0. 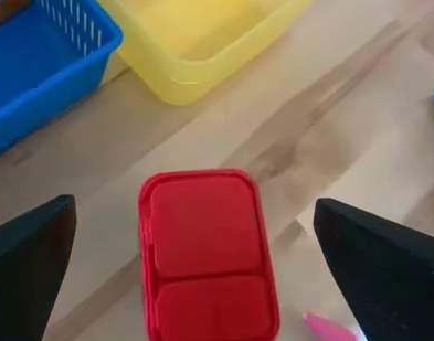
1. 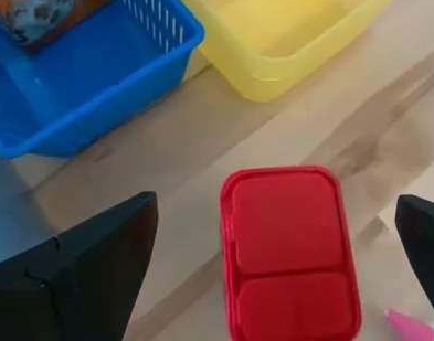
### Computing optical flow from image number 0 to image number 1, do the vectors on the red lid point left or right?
right

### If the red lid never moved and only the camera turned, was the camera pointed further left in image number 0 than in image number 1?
no

